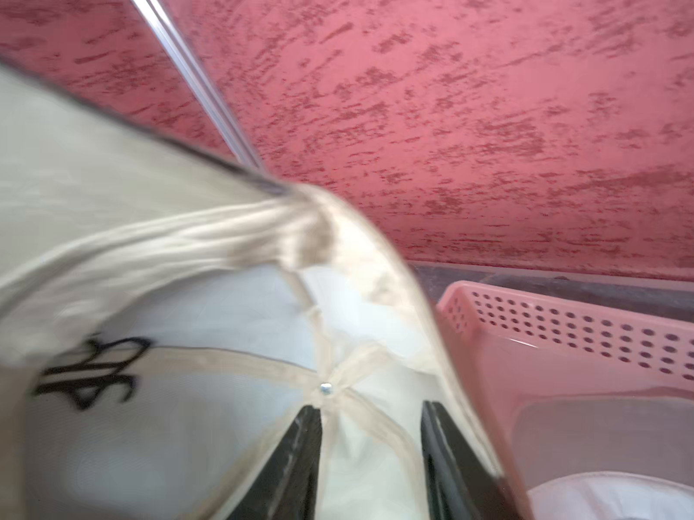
(1) If you stretched a string from the spot at pixel (519,257) straight to the spot at pixel (81,22), how long would it be, in millimetres? No need to be exact.
Solution: I'd say 801 millimeters.
(2) Say the depth of the spot at pixel (395,133). (in millimetres) No need to be exact.
Solution: 442 millimeters or so.
(3) The spot at pixel (418,161) from the spot at pixel (636,333), distance, in millimetres? No need to be exact.
Solution: Roughly 327 millimeters in a straight line.
(4) Which of the spot at pixel (81,22) and the spot at pixel (79,235) is at the greater distance from the camera?
Solution: The spot at pixel (81,22) is the more distant one.
(5) At what distance from the camera does the spot at pixel (636,333) appear, in millimetres? No need to be exact.
Solution: I'd estimate 252 millimeters.
(6) Where along the depth axis is the spot at pixel (418,161), counting from the camera, in millimetres? No need to be exact.
Solution: Estimated at 451 millimeters.
